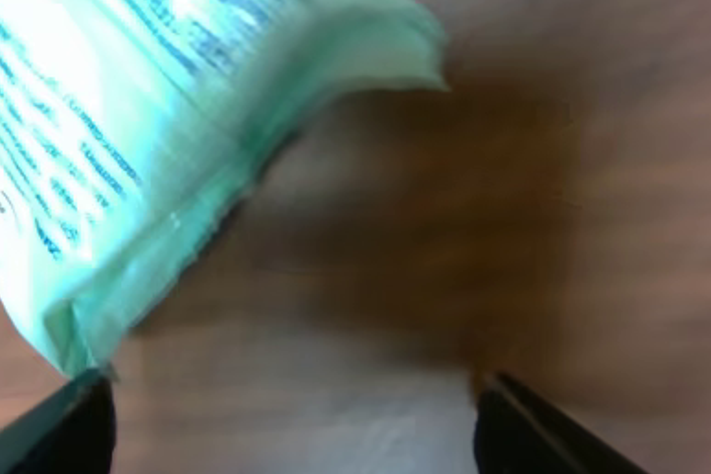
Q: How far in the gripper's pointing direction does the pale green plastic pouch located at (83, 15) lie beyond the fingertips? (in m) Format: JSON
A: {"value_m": 0.023}
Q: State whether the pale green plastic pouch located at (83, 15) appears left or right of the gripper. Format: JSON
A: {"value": "left"}
